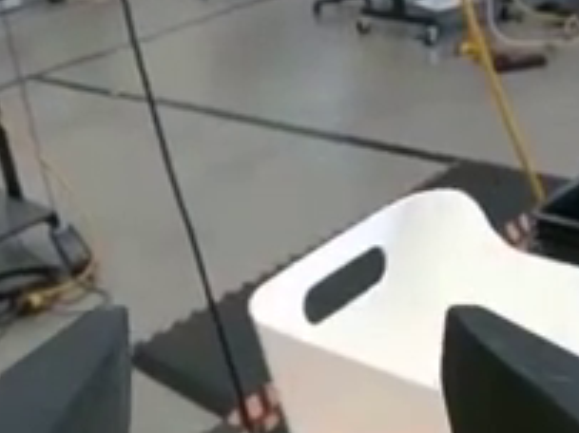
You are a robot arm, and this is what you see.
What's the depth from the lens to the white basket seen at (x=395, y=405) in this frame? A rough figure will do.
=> Roughly 33cm.
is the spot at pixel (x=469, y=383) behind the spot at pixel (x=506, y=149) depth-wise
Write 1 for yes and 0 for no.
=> 0
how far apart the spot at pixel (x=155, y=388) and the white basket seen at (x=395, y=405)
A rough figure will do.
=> Roughly 201cm.
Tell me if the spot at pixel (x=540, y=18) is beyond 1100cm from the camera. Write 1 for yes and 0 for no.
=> 0
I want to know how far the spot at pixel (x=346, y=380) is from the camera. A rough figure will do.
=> Roughly 34cm.
